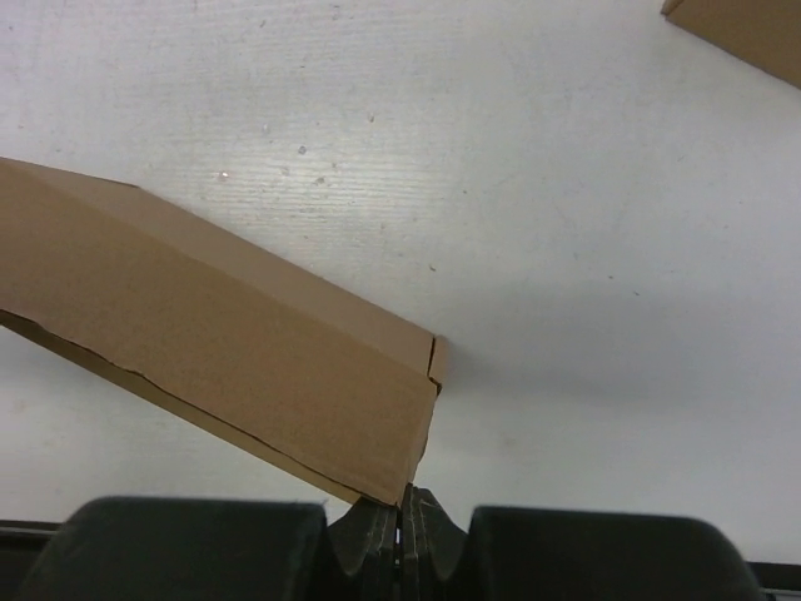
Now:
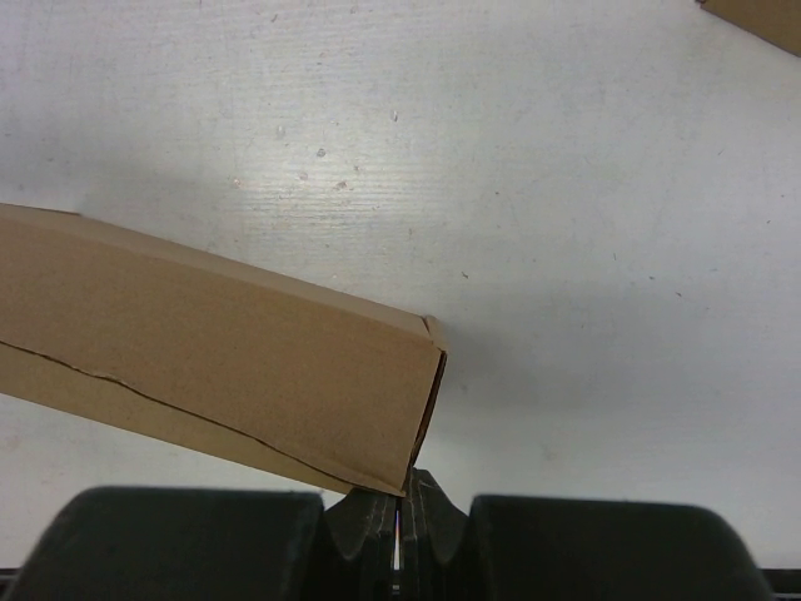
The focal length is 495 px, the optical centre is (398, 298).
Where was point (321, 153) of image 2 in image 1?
[301, 150]
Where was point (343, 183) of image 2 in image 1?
[322, 179]
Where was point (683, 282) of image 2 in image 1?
[641, 282]
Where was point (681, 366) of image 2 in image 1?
[636, 362]
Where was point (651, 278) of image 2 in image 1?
[610, 277]
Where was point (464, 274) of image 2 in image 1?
[432, 268]
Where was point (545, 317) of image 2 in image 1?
[507, 311]
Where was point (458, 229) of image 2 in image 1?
[427, 225]
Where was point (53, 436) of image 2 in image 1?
[55, 402]
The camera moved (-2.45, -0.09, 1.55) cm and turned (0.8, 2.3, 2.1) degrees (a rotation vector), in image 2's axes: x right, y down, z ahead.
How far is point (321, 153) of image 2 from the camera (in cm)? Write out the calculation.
Same point in image 1: (301, 150)
Lens distortion: small
Without the rotation = (301, 150) rotated by (-0.8, -2.3, -2.1) degrees = (275, 160)
Shift in x = 275 - 321 = -46 px
Pixels from centre = 275 - 398 = -123 px
Depth = (focal length * move right - pixels from centre * move ahead) / shift = (495 * (-2.45) - (-123) * 1.55) / (-46) = (-1212.75 - (-190.65)) / (-46) = -1022.1 / (-46) = 22.2 cm
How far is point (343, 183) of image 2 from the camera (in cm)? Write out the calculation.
Same point in image 1: (322, 179)
Lens distortion: small
Without the rotation = (322, 179) rotated by (-0.8, -2.3, -2.1) degrees = (298, 189)
Shift in x = 298 - 343 = -45 px
Pixels from centre = 298 - 398 = -100 px
Depth = (focal length * move right - pixels from centre * move ahead) / shift = (495 * (-2.45) - (-100) * 1.55) / (-45) = (-1212.75 - (-155)) / (-45) = -1057.75 / (-45) = 23.5 cm
